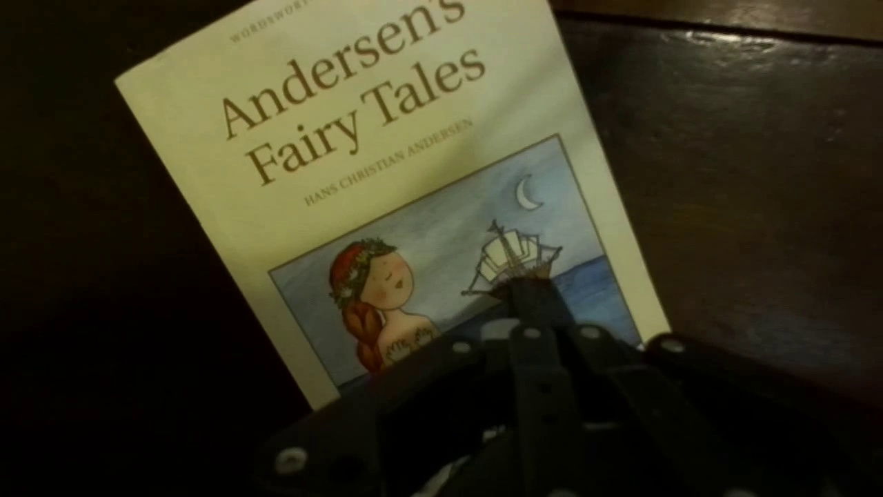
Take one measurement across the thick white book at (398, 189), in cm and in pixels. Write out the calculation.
True span ≈ 13.8 cm
Edge pixels: (220, 256), (590, 119)
Span in the image = √((590 - 220)² + (256 - 119)²) = 395 px
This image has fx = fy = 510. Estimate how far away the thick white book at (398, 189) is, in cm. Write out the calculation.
Depth = focal length × true span / span in the image = 510 × 13.8 / 395 = 17.8 cm
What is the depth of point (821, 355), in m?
0.190
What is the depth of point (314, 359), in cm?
19.1
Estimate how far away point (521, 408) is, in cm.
9.1
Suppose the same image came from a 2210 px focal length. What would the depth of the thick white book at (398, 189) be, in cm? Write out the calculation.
Depth = focal length × true span / span in the image = 2210 × 13.8 / 395 = 77.2 cm
